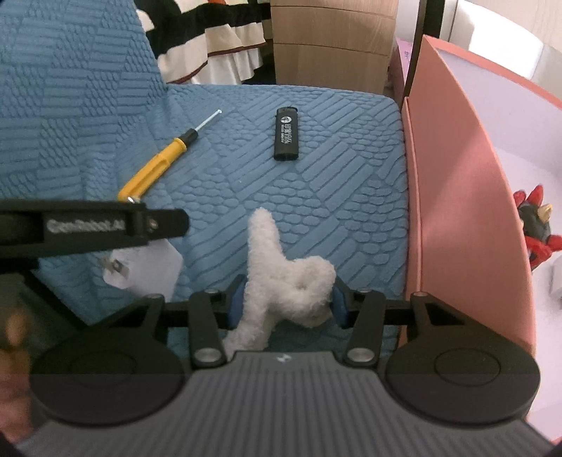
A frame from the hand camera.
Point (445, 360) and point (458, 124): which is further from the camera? point (458, 124)
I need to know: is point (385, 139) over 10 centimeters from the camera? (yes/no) yes
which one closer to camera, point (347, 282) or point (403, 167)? point (347, 282)
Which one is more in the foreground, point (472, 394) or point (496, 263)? point (472, 394)
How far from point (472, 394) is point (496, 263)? around 6.0 centimeters
